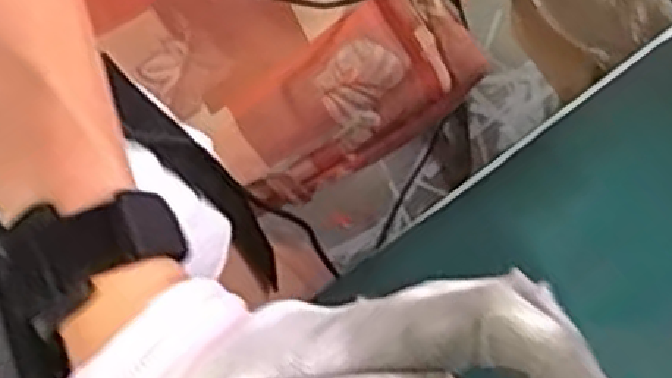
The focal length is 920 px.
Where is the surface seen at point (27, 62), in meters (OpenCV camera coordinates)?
(-0.092, -0.040, 0.298)

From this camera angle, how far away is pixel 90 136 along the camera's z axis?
11.80 inches

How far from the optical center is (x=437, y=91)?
742 millimetres

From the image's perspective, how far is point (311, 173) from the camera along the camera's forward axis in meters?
0.78

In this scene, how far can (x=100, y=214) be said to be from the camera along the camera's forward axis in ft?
0.96

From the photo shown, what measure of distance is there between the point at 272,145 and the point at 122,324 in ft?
1.52

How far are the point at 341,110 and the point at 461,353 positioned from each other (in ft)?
1.62

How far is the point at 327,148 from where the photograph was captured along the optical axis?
0.76m

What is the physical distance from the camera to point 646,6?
82.5 centimetres

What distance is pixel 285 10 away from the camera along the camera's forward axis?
75.0 centimetres

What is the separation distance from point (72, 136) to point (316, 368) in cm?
10.5

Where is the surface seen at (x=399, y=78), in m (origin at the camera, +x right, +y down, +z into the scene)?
(0.052, -0.089, 0.733)

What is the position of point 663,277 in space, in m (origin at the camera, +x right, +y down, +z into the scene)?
(0.163, 0.045, 0.441)

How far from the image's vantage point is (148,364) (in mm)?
284

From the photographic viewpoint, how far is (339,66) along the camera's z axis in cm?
72.8

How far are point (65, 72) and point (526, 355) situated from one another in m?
0.17

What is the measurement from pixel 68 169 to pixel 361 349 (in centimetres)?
10.6
